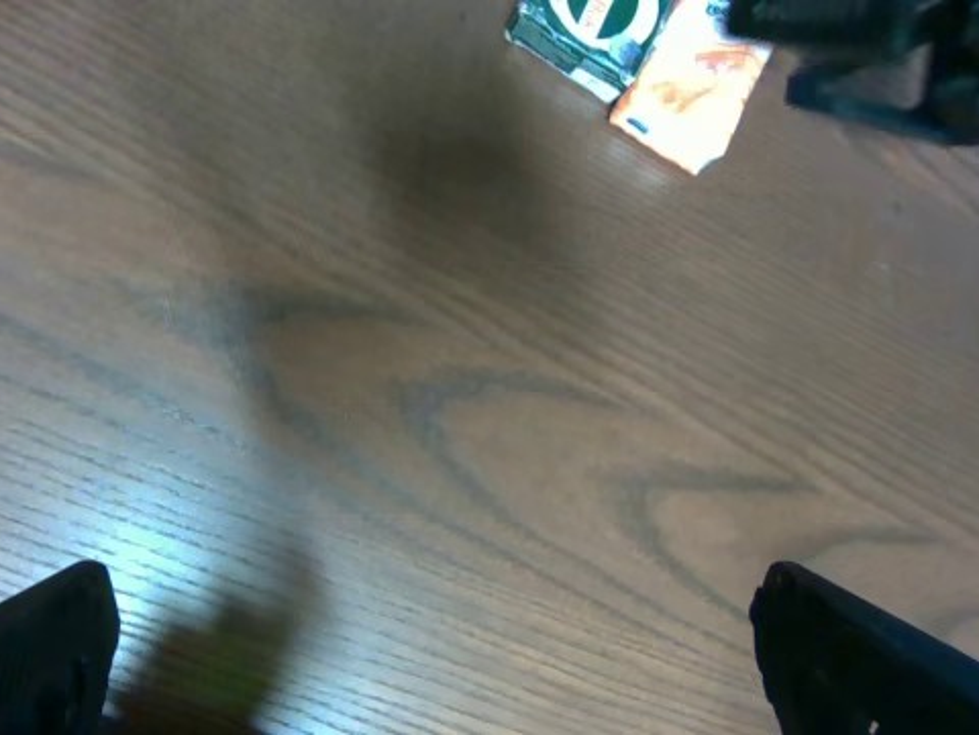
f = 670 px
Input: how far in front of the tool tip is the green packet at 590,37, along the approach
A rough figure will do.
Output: 26 cm
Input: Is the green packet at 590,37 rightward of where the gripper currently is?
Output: Yes
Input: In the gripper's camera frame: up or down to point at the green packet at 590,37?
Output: Up
